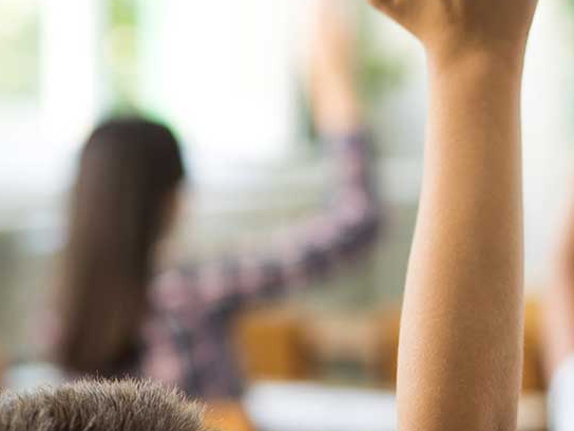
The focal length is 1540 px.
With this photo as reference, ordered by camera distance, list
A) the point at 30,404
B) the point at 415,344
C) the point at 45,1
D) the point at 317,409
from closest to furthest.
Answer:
the point at 30,404, the point at 415,344, the point at 317,409, the point at 45,1

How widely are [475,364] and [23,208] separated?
433 centimetres

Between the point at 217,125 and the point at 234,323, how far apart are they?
3735 mm

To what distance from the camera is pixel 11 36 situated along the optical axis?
552 centimetres

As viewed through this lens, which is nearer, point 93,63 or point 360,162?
point 360,162

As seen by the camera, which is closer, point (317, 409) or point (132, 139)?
point (132, 139)

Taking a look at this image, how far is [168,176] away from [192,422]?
1.77m

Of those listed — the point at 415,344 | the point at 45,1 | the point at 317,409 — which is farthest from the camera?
the point at 45,1

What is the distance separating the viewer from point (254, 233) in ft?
19.3

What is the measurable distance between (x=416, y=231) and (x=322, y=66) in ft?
6.49

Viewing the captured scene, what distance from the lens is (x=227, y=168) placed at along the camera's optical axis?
6.14 m

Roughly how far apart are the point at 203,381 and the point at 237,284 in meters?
0.18

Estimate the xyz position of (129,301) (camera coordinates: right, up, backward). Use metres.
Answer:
(-0.24, -0.13, -2.44)

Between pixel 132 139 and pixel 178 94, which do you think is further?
pixel 178 94

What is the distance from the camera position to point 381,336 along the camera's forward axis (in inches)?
193

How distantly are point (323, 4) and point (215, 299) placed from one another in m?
0.55

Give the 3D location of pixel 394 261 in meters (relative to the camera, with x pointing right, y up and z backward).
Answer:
(0.46, -0.20, -6.66)

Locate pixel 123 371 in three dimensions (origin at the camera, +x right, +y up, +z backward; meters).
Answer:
(-0.25, -0.25, -2.51)

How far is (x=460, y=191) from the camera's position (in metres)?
0.76

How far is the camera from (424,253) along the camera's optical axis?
78 centimetres

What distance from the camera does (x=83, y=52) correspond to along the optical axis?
572 centimetres

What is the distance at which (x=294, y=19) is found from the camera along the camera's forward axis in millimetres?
6751

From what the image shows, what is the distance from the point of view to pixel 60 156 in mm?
5528
